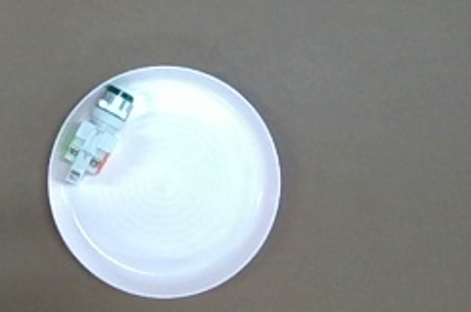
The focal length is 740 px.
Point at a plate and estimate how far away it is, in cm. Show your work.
Location: (174, 217)
Endpoints: (48, 182), (279, 182)
Apparent size = 279 - 48 = 231 px
True size ≈ 18.4 cm
Depth = focal length × true size / apparent size = 740 × 18.4 / 231 = 58.9 cm
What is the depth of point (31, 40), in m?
0.609
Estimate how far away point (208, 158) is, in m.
0.597
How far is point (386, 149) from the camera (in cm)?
60.1
